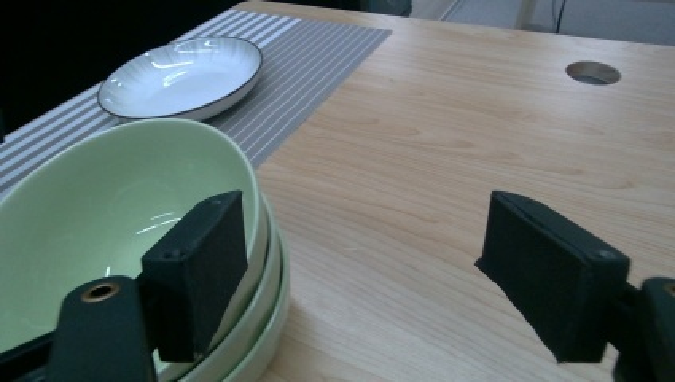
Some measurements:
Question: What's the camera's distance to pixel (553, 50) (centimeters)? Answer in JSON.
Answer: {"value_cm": 40.2}

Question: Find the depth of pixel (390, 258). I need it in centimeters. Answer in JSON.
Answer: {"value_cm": 23.5}

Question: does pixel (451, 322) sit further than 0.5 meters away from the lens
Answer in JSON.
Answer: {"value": false}

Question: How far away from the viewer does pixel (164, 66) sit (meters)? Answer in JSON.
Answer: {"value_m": 0.436}

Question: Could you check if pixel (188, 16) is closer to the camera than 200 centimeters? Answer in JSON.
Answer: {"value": true}

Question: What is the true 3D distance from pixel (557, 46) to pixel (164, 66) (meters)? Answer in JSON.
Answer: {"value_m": 0.480}

